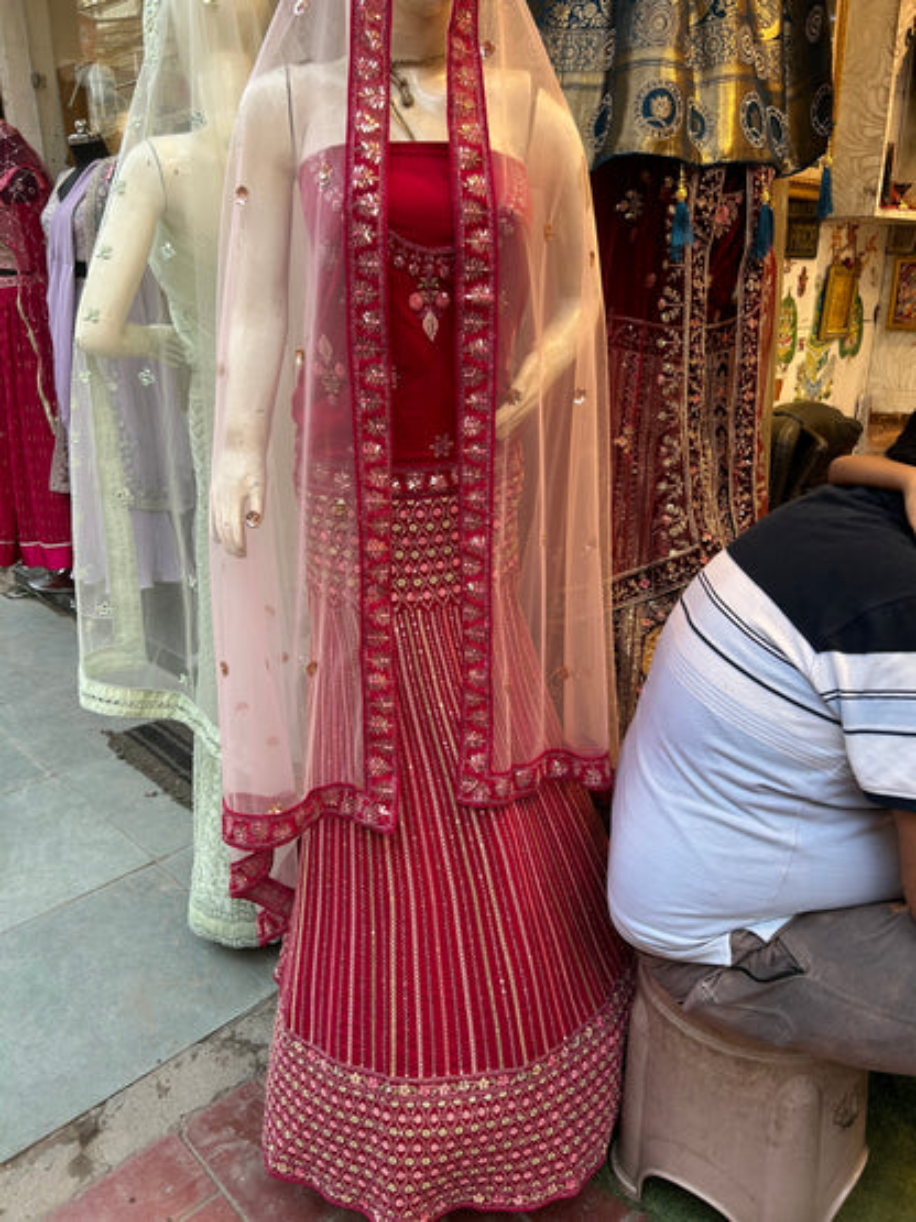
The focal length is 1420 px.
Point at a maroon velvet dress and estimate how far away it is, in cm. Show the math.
Location: (450, 892)
Edges: (423, 144), (450, 1209)
Apparent size = √((450 - 423)² + (1209 - 144)²) = 1065 px
Actual size ≈ 142.6 cm
Depth = focal length × actual size / apparent size = 1420 × 142.6 / 1065 = 190.1 cm
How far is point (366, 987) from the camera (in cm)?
189.2
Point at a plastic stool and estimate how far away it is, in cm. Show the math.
Location: (736, 1117)
Edges: (626, 1064), (857, 1179)
Apparent size = √((857 - 626)² + (1179 - 1064)²) = 258 px
Actual size ≈ 34.0 cm
Depth = focal length × actual size / apparent size = 1420 × 34.0 / 258 = 187.1 cm
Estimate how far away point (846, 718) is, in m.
1.612
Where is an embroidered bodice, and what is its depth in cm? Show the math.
Location: (404, 296)
Edges: (395, 465), (417, 142)
Apparent size = √((417 - 395)² + (465 - 142)²) = 324 px
Actual size ≈ 41.6 cm
Depth = focal length × actual size / apparent size = 1420 × 41.6 / 324 = 182.3 cm
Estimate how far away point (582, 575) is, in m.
2.003
